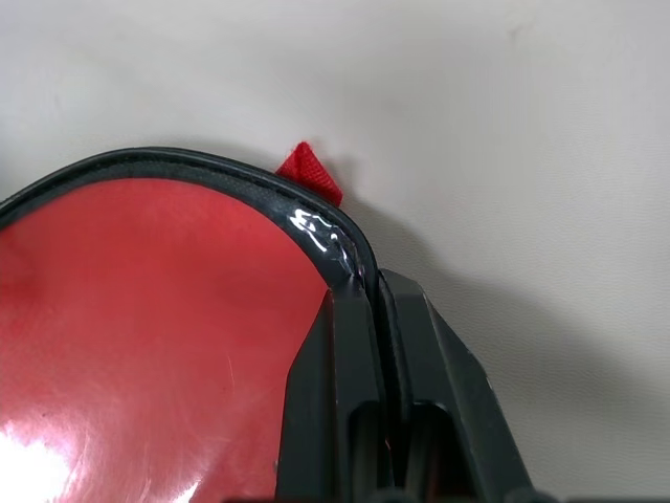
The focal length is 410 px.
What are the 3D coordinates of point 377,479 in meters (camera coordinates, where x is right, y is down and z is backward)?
(0.008, 0.035, -0.062)

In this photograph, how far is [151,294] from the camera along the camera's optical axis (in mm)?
112

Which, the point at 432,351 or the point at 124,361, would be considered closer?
the point at 432,351

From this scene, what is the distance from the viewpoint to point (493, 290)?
4.10 inches

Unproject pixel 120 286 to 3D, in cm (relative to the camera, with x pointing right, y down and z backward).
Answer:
(-5.8, 0.9, -11.5)

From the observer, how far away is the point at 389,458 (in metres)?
0.066

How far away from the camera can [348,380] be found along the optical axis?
0.064 metres

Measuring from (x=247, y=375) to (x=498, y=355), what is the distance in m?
0.061

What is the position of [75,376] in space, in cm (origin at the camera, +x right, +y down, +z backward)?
(-7.0, 3.4, -11.4)

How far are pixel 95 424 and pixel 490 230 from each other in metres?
0.117

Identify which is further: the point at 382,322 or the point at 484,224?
the point at 484,224

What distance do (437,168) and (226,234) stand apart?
0.199 ft

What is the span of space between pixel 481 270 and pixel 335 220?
4.0cm

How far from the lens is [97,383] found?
0.112 meters

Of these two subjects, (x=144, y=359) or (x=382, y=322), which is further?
(x=144, y=359)

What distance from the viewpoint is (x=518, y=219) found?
0.107 meters

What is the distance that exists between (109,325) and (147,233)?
0.028 meters

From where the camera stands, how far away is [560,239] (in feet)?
0.343

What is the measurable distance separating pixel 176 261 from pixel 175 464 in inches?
2.02

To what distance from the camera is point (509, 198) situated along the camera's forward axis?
10.9 cm

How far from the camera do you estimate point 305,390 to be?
6.5cm
